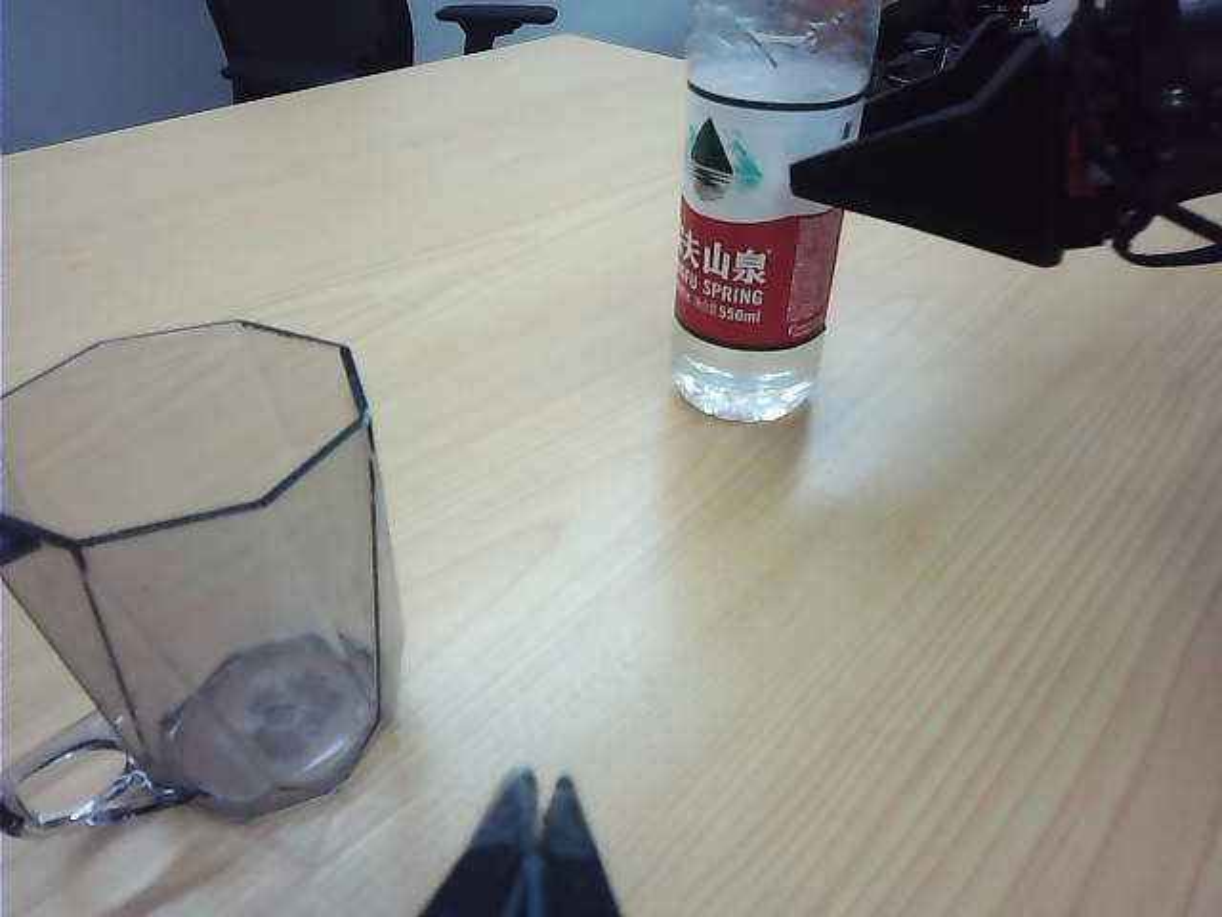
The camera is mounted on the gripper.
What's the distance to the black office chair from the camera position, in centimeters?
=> 147.1 centimetres
